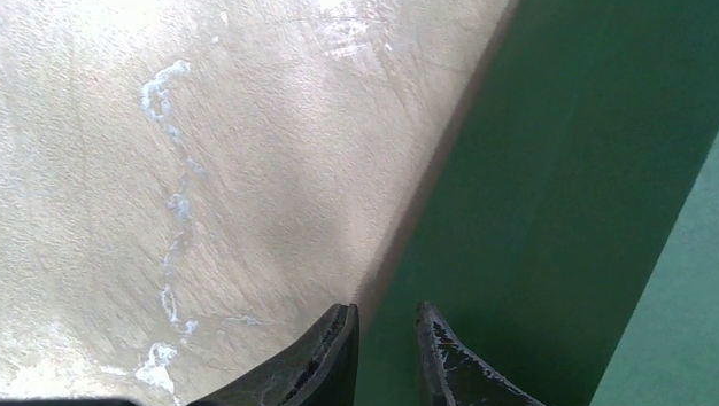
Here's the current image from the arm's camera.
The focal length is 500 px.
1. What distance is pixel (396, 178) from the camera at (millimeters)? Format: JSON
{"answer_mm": 179}
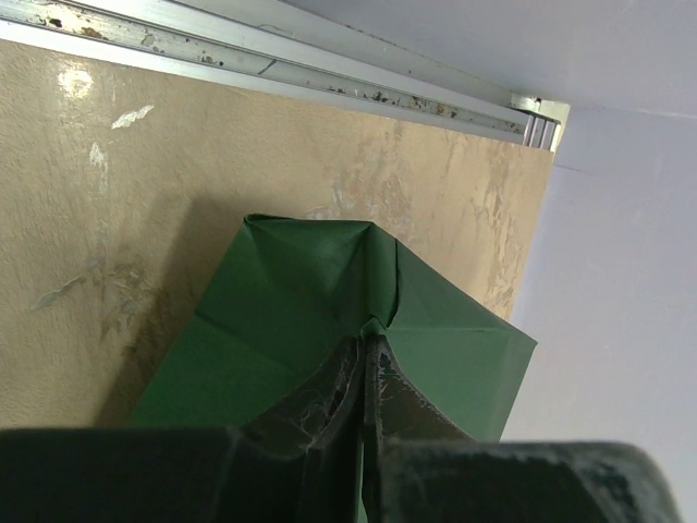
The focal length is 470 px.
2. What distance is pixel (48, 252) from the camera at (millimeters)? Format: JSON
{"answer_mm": 157}
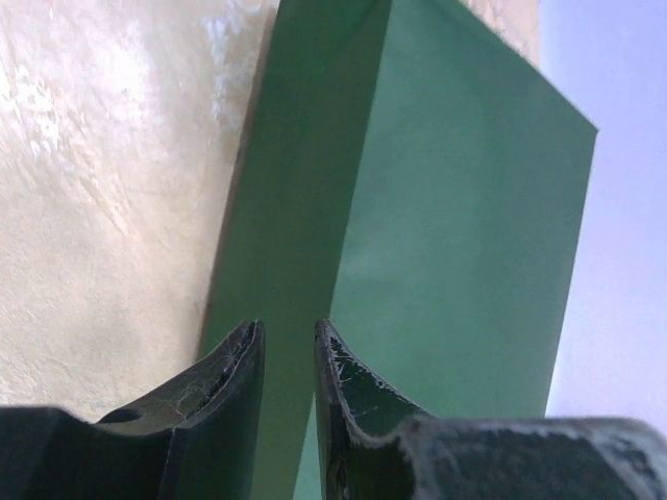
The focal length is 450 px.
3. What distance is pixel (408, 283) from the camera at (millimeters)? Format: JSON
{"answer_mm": 207}
